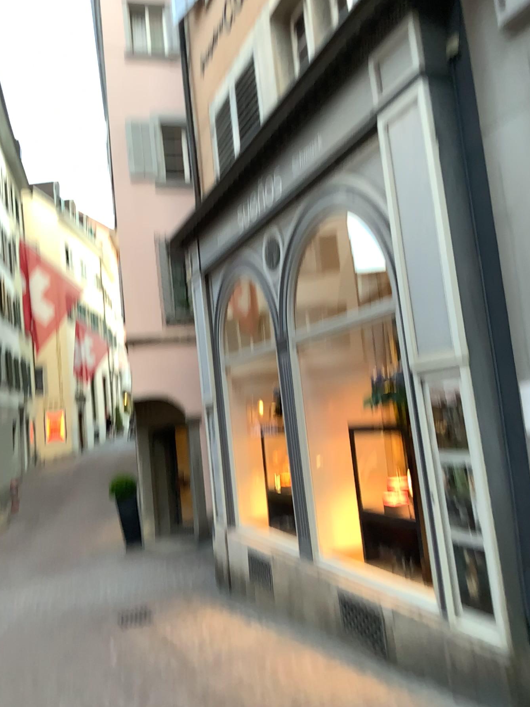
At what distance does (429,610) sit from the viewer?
4206 millimetres

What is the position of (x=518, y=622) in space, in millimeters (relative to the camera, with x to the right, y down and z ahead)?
(1384, 1465, 3495)

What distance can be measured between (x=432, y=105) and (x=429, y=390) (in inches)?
67.6

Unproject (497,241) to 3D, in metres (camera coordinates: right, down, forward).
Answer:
(1.33, -0.64, 3.60)

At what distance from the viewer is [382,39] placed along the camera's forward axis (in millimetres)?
4058

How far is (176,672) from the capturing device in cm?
473

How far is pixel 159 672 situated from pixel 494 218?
3956 millimetres

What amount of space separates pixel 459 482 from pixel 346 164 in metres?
2.37

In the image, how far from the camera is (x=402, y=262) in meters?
4.08

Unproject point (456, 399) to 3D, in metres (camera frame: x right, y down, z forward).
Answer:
(1.13, 0.27, 3.74)

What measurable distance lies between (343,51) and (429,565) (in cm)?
347

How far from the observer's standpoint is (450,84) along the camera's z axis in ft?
12.3

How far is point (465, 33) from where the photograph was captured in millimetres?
3693

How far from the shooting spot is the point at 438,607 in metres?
4.07

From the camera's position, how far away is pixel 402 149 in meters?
3.96

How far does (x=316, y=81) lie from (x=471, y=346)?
91.1 inches

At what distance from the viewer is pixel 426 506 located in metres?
3.94

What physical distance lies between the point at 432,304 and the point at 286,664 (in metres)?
2.82
